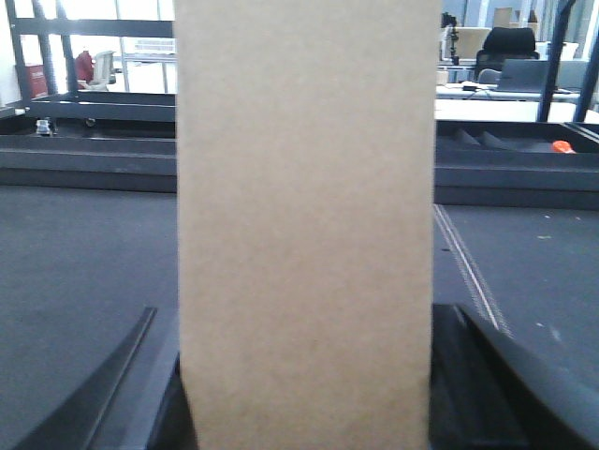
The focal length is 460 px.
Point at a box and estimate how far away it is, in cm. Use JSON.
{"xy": [307, 226], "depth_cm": 9.0}
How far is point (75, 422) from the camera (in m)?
0.072
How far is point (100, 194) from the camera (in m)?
1.020
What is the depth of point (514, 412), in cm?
7.6
